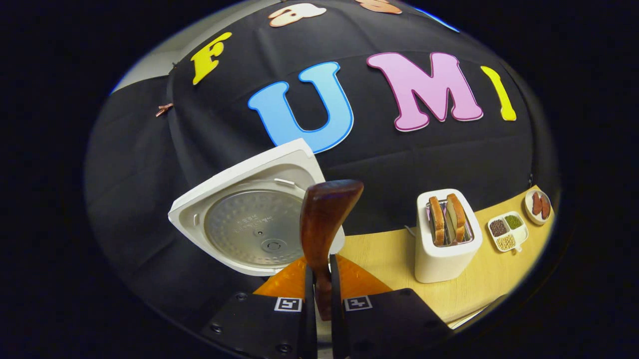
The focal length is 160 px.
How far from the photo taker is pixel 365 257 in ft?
1.398

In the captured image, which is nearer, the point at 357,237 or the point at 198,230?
the point at 198,230

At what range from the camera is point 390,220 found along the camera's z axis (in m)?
0.582

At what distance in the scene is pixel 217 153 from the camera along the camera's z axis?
1.593ft

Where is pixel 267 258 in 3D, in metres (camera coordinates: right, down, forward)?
(-0.092, 0.150, 0.243)

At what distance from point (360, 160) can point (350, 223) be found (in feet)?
0.977

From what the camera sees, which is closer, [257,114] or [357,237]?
[257,114]

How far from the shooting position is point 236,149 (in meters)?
0.491

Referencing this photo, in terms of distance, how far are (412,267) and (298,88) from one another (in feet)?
2.248

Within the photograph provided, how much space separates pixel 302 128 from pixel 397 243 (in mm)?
507

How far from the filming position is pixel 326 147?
506 mm

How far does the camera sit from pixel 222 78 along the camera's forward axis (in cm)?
37.4

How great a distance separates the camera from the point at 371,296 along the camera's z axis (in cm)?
6.2

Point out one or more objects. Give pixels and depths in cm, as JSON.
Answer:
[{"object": "spoon", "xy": [324, 224], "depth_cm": 8.7}]

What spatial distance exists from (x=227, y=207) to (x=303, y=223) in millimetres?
143

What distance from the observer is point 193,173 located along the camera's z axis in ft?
1.620

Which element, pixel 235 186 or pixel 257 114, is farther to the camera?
pixel 257 114

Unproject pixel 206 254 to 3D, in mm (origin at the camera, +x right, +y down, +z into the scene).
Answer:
(-609, 434, 618)
